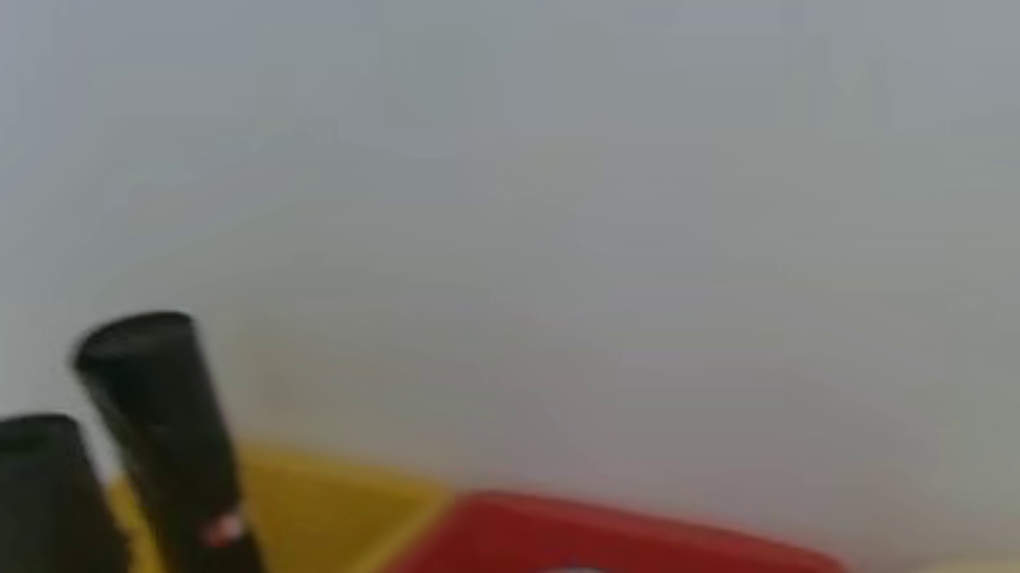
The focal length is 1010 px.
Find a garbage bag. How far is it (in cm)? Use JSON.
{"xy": [167, 466], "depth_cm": 41.3}
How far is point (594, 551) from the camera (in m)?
0.43
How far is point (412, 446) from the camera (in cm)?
48.5
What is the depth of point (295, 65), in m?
0.41
